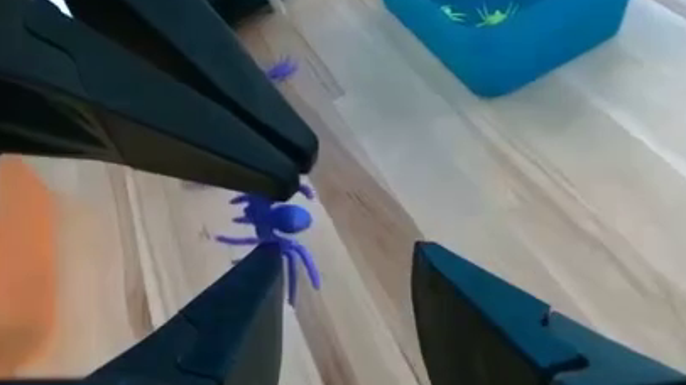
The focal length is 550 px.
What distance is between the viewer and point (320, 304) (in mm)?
321

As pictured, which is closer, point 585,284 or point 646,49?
point 585,284

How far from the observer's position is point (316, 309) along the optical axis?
0.32 m

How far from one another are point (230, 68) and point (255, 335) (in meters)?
0.04

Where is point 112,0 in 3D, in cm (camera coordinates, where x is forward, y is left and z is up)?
(9.3, 4.1, 3.4)

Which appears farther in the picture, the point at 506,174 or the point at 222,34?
the point at 506,174

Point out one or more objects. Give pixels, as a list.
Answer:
- purple spider (277, 225)

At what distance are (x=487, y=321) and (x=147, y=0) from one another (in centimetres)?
7.5

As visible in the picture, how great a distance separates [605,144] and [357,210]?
0.499ft

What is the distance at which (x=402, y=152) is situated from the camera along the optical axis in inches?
14.59

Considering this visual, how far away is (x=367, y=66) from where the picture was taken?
0.43 meters

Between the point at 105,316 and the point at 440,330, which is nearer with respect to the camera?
the point at 440,330

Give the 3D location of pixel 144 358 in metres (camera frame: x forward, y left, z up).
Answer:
(0.061, 0.022, -0.019)

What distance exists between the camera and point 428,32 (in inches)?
15.73

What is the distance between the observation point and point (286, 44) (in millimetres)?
483

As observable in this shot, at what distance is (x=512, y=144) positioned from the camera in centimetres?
35.0

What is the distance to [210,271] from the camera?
0.36 m
